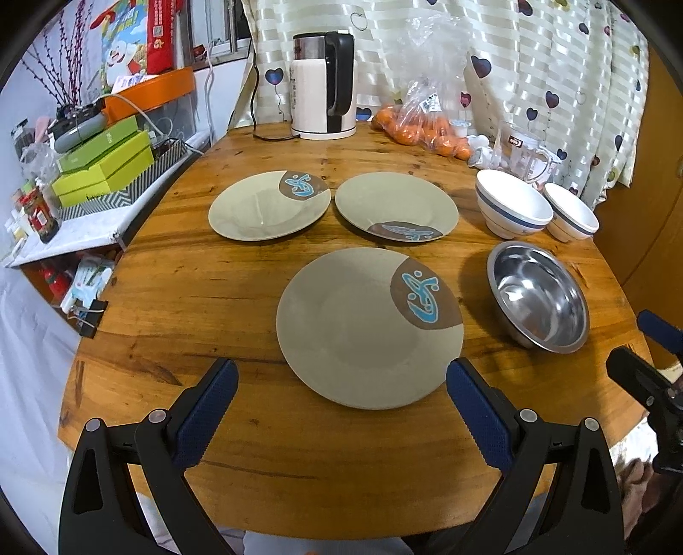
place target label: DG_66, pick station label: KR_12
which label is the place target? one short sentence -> The place target label is DG_66.
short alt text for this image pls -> Dishes on a wooden table
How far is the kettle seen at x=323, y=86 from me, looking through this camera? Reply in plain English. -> That's 390 millimeters.
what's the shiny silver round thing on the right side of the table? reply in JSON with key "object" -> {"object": "metal bowl"}
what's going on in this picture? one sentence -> Two robot grippers reach over a wooden table set with three plates, two white bowls and a metal bowl, with a kettle and a bag of orange fruit near the curtain.
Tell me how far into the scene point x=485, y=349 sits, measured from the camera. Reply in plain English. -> The camera is 198 millimeters from point x=485, y=349.
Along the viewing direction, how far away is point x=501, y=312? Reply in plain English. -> Somewhere near 184 millimeters.
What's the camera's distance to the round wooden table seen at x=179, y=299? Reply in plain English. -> 227 millimeters or so.
